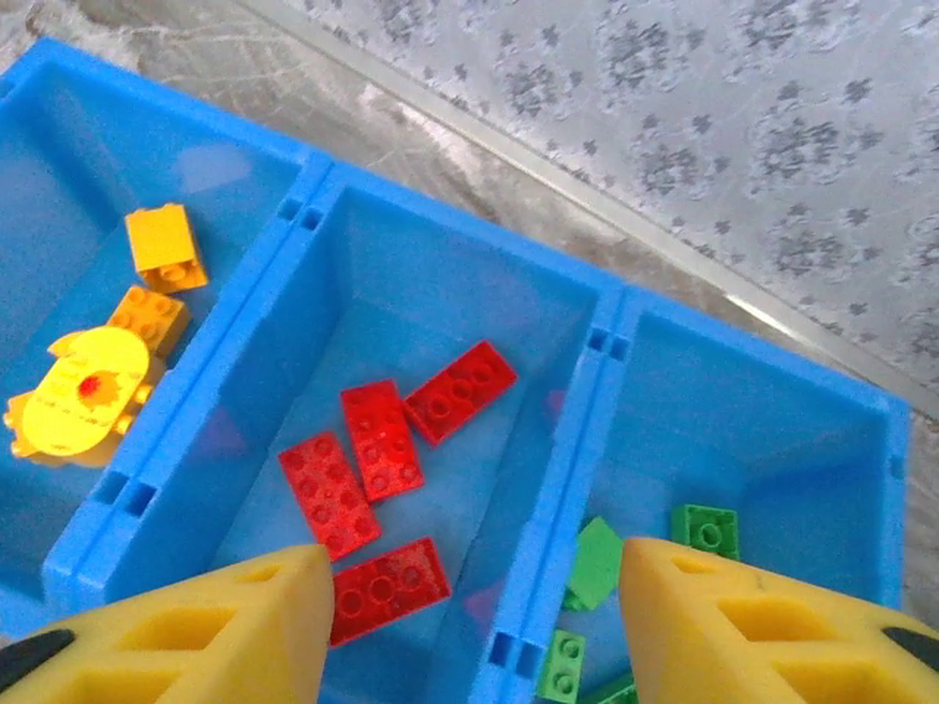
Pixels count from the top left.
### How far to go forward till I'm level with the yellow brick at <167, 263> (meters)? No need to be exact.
0.25

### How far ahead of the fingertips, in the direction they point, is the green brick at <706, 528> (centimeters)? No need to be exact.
19

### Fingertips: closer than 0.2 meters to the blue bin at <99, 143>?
no

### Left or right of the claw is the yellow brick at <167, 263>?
left

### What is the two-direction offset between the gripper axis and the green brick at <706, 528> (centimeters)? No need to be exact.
14 right, 16 down

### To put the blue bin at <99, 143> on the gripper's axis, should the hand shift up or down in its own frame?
up

